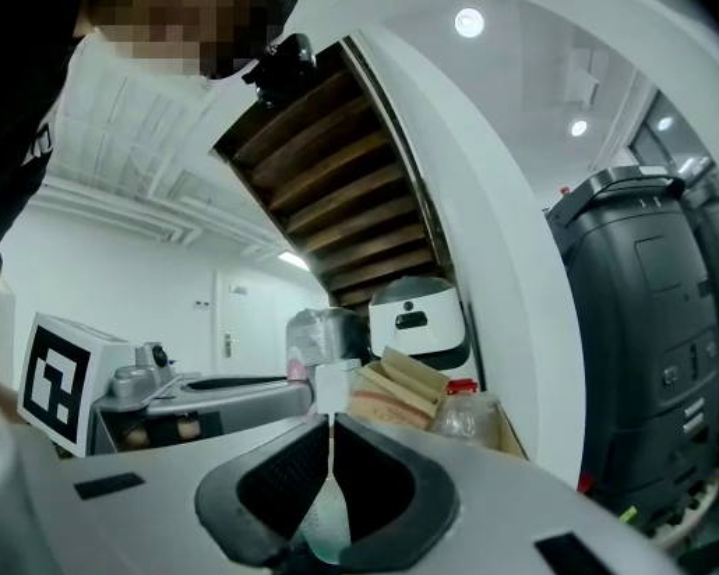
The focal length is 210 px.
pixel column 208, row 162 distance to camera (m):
1.341
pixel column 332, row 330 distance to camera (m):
1.384
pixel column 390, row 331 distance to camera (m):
1.074
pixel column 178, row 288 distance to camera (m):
1.879
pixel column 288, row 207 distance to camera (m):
1.796
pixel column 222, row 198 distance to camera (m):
1.916
